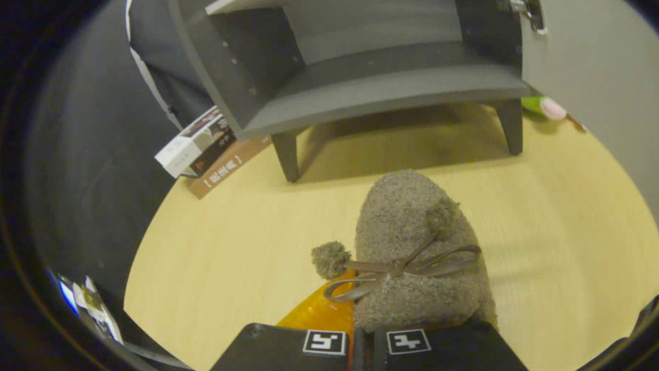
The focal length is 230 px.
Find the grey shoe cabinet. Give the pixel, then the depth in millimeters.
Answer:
(387, 94), 212 millimeters

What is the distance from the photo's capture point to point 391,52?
0.321 m

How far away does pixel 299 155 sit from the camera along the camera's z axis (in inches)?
16.74

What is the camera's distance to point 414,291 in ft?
0.288

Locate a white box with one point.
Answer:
(195, 144)

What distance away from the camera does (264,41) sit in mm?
286

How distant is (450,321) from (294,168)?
315 mm

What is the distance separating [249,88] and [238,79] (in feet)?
0.075

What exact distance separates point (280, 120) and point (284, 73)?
16.7cm

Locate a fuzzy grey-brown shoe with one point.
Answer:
[411,240]

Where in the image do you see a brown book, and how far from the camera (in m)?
[226, 170], 0.462 m

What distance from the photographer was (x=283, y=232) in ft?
0.981

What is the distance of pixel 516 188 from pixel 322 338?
0.279m

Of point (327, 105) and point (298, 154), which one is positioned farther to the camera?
point (298, 154)

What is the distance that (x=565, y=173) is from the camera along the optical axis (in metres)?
0.192

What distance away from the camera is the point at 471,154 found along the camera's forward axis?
0.285 meters

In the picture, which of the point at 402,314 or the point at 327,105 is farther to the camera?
the point at 327,105

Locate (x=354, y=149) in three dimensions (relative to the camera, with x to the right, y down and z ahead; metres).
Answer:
(0.040, -0.069, 0.383)

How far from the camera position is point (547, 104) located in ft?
0.706

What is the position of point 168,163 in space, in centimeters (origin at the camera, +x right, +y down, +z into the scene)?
(-31.1, -4.6, 36.8)

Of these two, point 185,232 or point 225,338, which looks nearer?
point 225,338
